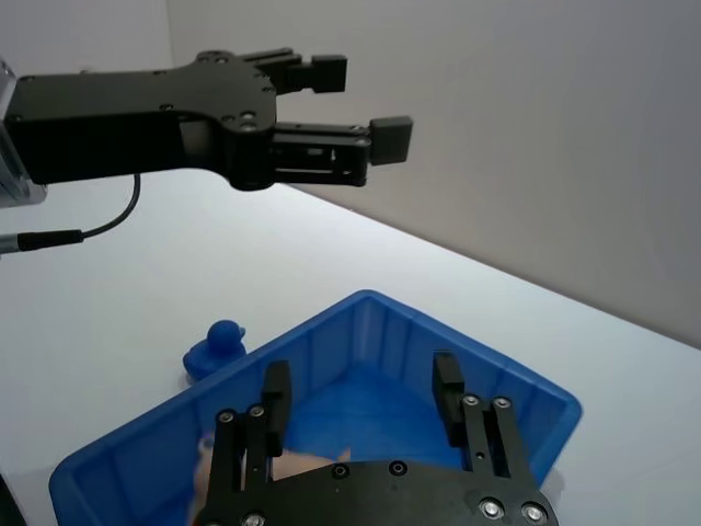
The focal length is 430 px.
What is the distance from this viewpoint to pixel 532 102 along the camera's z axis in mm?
460

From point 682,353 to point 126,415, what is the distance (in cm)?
50.9

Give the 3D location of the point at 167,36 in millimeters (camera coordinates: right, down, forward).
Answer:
(-349, -434, 818)

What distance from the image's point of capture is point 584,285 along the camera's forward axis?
0.490 meters

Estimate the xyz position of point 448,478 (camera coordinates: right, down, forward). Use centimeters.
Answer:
(2.5, 5.5, 10.9)

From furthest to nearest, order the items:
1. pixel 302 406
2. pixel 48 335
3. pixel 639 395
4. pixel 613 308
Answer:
pixel 613 308, pixel 48 335, pixel 639 395, pixel 302 406

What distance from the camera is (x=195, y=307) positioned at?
450 millimetres

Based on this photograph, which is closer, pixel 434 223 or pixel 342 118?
pixel 434 223

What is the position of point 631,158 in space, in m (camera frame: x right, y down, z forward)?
(0.276, -0.103, 0.418)

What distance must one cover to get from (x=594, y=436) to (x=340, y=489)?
302 millimetres

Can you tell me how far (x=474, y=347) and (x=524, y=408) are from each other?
0.049 metres

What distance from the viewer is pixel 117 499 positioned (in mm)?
229

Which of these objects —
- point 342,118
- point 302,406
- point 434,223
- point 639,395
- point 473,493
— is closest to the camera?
point 473,493

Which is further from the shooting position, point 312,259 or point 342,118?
point 342,118

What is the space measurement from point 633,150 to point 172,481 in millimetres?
478

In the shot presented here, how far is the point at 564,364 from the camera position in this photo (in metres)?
0.399

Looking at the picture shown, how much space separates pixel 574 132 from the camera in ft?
1.454

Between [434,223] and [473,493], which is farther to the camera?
[434,223]

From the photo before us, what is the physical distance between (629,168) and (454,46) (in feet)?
0.763

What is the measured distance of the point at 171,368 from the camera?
37.3 centimetres

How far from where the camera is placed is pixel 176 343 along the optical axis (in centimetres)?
40.1

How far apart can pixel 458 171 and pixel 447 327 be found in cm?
28.7

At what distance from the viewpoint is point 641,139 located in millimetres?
407
